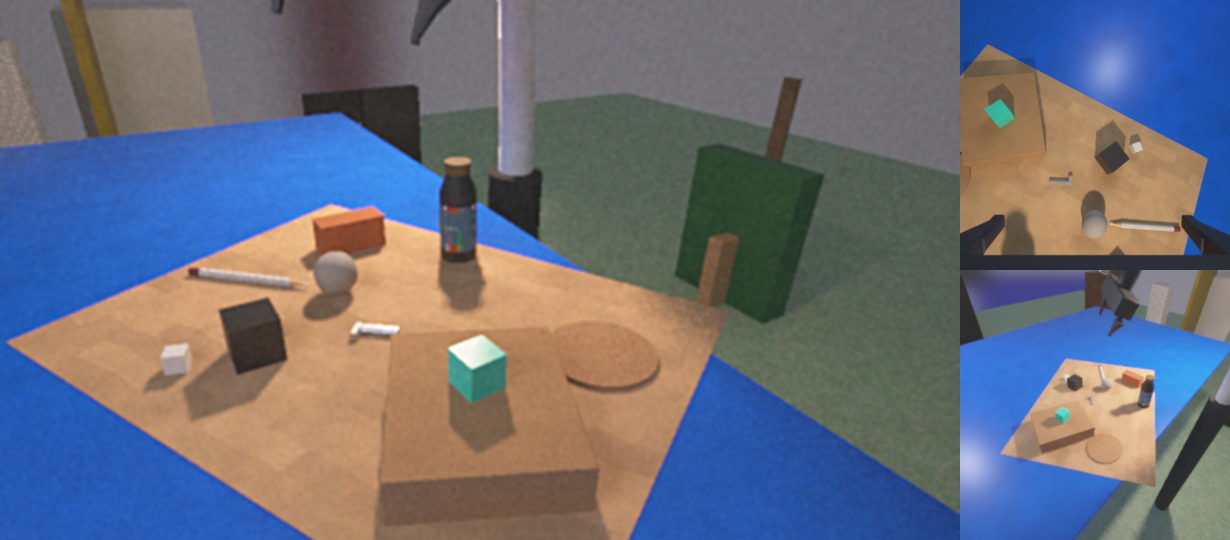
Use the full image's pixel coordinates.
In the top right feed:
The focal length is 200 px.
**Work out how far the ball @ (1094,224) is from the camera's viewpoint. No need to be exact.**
33 centimetres.

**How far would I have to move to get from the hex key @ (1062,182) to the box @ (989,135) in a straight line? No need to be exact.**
16 centimetres.

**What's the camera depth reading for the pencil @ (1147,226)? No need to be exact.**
38 centimetres.

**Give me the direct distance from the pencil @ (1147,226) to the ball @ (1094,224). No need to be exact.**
12 centimetres.

